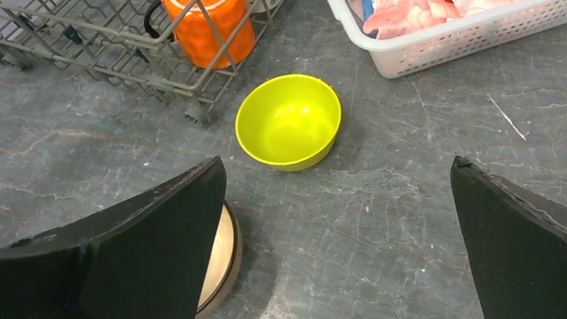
Input: Sweeping right in the camera image, does the gripper travel toward or away from the orange mug?
Output: away from
Input: For someone facing the camera, would it be right to tell them the thin white scratch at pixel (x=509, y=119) is on their right compared to the orange mug?
Output: no
Input: Would a gripper entering from the left border of the photo reach the thin white scratch sooner than one entering from the right border?
Output: no
Input: Viewed upside down, would the orange mug look higher in the photo than the thin white scratch?
Output: no
